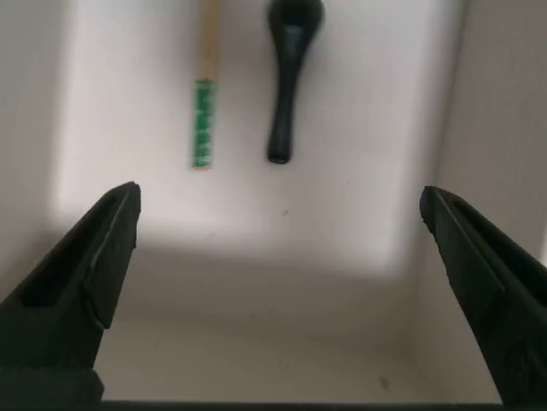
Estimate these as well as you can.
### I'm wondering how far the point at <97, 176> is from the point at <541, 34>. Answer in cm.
It's about 33.5 cm.

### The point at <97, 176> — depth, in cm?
32.4 cm, roughly.

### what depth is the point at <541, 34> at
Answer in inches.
Looks like 8.5 in.

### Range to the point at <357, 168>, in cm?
Roughly 32.7 cm.

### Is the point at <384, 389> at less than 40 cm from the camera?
Yep.

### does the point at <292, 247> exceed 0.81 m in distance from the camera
Nope.

